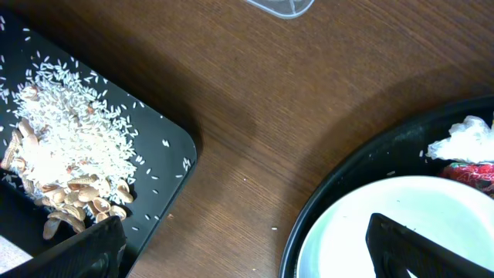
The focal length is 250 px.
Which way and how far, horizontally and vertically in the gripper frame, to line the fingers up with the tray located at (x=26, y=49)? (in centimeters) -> The in-plane displacement from the gripper axis to the tray located at (x=26, y=49) amounts to 21.7 centimeters left and 4.5 centimeters up.
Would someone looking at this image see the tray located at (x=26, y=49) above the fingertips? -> Yes.
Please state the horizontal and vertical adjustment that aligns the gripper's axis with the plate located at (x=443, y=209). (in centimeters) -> The sideways and vertical offset from the gripper's axis to the plate located at (x=443, y=209) is 17.1 centimeters right and 7.8 centimeters down.
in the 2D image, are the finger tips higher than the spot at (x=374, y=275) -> Yes.
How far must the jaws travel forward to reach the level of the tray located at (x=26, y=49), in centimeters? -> About 18.7 centimeters, forward only.
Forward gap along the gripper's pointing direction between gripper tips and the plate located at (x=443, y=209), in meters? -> The plate located at (x=443, y=209): 0.097 meters.
